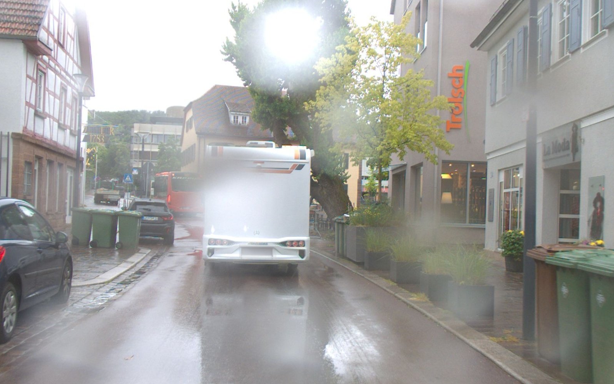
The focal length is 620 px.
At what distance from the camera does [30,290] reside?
275 inches

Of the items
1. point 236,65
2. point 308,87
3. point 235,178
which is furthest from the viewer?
point 236,65

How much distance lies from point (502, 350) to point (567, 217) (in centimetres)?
854

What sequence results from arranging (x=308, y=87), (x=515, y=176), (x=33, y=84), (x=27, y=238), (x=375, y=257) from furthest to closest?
1. (x=308, y=87)
2. (x=33, y=84)
3. (x=515, y=176)
4. (x=375, y=257)
5. (x=27, y=238)

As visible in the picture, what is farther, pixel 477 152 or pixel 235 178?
pixel 477 152

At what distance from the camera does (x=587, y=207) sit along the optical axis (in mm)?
11626

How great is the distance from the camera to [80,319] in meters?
7.83

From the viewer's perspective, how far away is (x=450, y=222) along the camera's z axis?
78.3 ft

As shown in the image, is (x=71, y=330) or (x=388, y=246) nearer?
(x=71, y=330)

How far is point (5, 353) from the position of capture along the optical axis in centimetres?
614

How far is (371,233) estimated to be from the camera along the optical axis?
574 inches

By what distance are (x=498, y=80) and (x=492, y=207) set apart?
3498 mm

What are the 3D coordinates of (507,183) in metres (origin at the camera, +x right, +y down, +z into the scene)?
(5.53, -0.23, 17.29)

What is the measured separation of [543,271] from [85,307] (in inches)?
243

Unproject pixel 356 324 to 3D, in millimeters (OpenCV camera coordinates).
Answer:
(639, 1616, 7994)

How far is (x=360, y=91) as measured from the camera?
17.0 meters

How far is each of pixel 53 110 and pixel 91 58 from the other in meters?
5.24

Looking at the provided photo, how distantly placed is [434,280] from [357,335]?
9.37ft

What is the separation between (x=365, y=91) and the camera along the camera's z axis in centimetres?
1557

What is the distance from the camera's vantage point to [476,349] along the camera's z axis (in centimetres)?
663

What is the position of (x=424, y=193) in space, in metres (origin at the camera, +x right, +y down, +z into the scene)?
(4.61, 0.08, 24.52)

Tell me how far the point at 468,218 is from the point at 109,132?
50.8 feet
